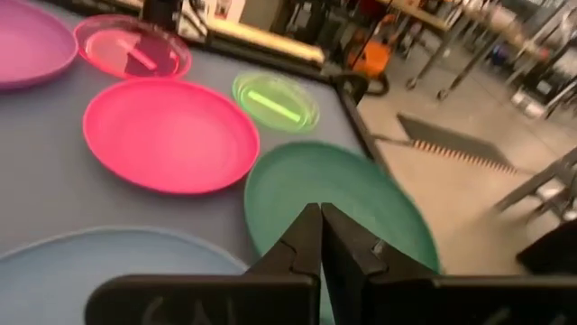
[request] Estimate how far from the lens the spot at <528, 259> is. In m, please.
[reply] About 1.89 meters from the camera.
[request] Give the 3D distance separating the spot at <368, 217> and the spot at <528, 259>. In m, please.
[reply] Around 2.15 meters.
[request] Depth estimate for the spot at <184, 270>, please. In m, please.
[reply] About 0.25 meters from the camera.
[request] The spot at <490, 146> — depth in m?
[reply] Roughly 3.00 meters.
[request] Which of the spot at <368, 217> and the spot at <452, 103> is at the front, depth-wise?
[reply] the spot at <368, 217>
[request] distance from camera to the spot at <499, 158> in m?
[reply] Looks like 2.86 meters.
[request] Tell me the distance from the viewpoint to the spot at <53, 61>. In m, please.
[reply] 0.36 meters, roughly.
[request] Quick check: how far is the spot at <490, 146> from the spot at <53, 61> in m?
[reply] My estimate is 3.55 meters.
